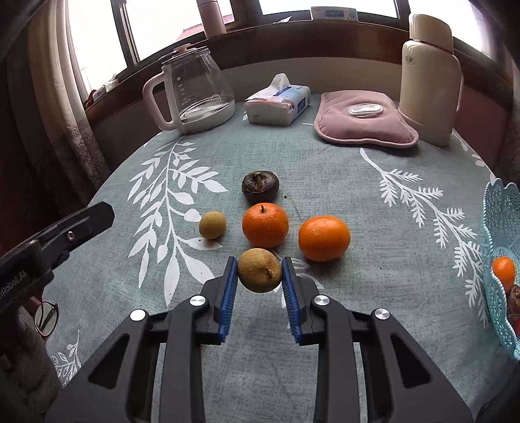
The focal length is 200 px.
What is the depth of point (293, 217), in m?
0.19
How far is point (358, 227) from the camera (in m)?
0.17
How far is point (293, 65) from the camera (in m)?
0.43
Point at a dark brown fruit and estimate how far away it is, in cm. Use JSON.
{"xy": [260, 185], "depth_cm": 20.5}
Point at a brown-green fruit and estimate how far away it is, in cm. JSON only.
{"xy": [259, 267], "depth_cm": 10.9}
